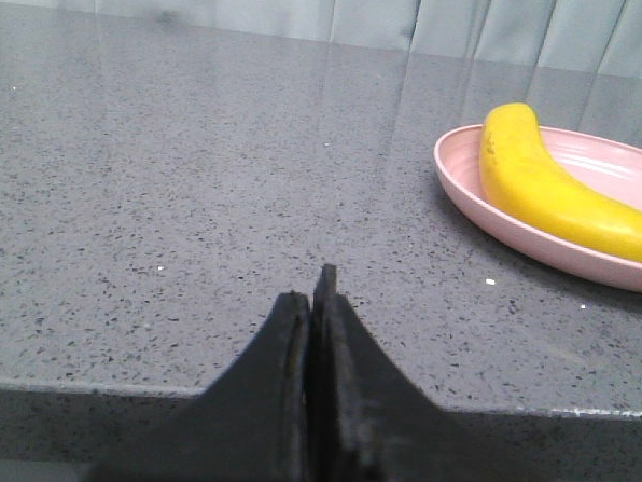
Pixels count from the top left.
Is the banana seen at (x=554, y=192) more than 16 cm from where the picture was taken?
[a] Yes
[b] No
a
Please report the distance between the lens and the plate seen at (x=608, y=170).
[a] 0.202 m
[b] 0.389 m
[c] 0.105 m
b
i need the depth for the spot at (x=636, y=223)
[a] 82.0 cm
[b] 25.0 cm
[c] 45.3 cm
b
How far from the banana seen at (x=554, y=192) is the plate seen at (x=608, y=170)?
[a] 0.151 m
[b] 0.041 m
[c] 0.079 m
a
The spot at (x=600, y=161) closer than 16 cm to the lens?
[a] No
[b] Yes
a
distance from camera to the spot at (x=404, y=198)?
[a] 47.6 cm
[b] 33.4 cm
b
